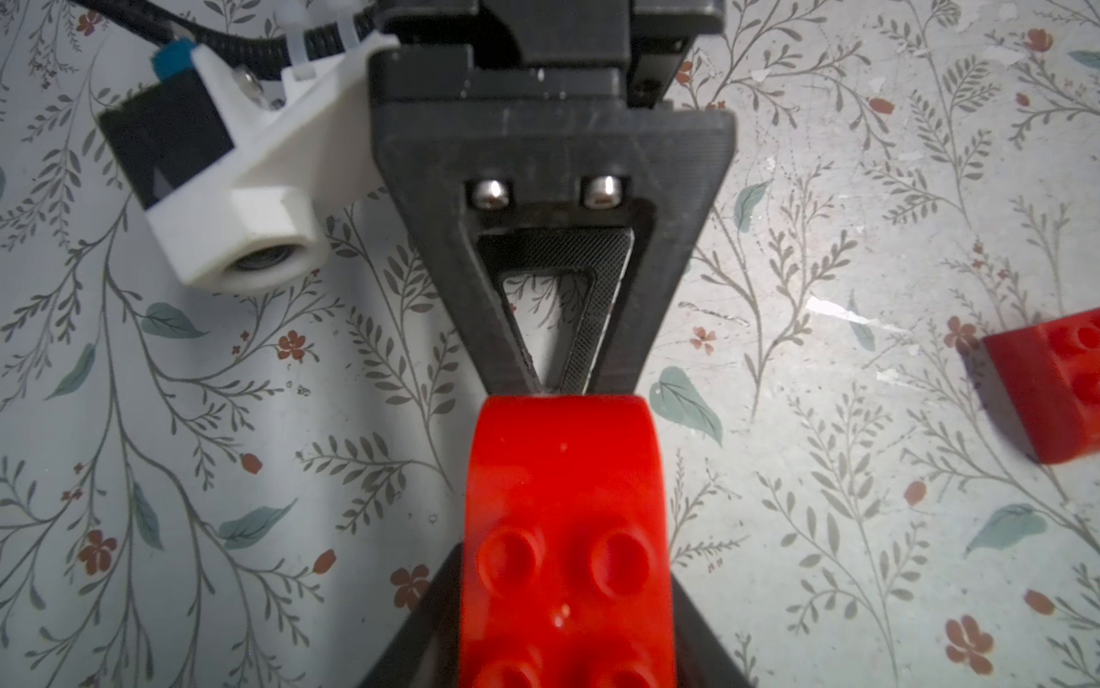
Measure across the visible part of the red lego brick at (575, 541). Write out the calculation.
Real span ≈ 3.3 cm
Edge pixels: (464, 541), (666, 541)
Span in the image = 666 − 464 = 202 px
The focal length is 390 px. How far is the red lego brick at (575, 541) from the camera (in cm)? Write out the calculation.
Distance from the camera = focal length × real span / span in the image = 390 × 3.3 / 202 = 6.4 cm
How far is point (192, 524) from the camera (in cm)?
15.9
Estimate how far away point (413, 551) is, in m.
0.152
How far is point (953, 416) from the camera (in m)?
0.150
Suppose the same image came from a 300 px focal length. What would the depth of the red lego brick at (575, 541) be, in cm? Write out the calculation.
Distance from the camera = focal length × real span / span in the image = 300 × 3.3 / 202 = 4.9 cm
